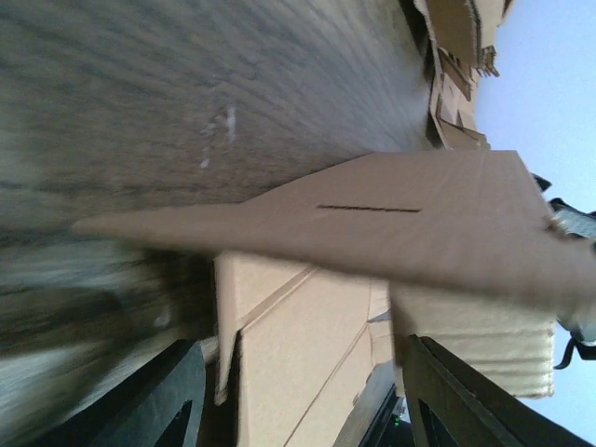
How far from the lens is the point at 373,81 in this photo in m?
0.242

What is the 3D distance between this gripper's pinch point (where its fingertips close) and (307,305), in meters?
0.097

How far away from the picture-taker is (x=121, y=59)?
0.081m

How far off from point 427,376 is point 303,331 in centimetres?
11.9

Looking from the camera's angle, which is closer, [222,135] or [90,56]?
[90,56]

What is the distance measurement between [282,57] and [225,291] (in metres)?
0.090

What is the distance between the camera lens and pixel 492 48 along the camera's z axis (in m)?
0.433

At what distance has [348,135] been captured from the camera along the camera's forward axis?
8.47 inches

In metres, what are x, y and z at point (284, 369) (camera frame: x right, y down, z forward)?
(-0.008, 0.069, 0.177)

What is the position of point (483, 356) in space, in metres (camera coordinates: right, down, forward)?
(0.049, 0.035, 0.097)

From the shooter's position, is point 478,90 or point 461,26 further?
point 478,90

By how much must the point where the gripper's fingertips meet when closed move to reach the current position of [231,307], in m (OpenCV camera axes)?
(-0.026, -0.006, 0.036)

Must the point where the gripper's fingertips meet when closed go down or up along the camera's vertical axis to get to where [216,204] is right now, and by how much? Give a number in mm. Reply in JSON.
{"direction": "up", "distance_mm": 42}

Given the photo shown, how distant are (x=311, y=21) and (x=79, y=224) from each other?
0.418 feet

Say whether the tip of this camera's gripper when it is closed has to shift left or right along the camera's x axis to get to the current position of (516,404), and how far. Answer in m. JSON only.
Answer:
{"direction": "right", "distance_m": 0.034}

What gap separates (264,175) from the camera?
0.140m

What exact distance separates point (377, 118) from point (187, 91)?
18.6 centimetres

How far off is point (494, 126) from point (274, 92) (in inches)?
26.28

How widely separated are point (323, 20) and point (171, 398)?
16.3 centimetres

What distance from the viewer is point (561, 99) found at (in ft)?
2.069

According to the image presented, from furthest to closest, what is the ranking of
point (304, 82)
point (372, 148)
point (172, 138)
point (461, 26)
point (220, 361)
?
point (461, 26), point (372, 148), point (304, 82), point (220, 361), point (172, 138)

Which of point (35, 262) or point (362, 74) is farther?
point (362, 74)

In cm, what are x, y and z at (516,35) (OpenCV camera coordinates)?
(39.1, -34.8, 65.7)

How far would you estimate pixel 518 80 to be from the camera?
0.658 metres

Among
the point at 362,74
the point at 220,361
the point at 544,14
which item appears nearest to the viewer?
the point at 220,361

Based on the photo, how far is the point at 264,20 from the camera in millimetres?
125

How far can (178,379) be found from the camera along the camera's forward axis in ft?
0.251
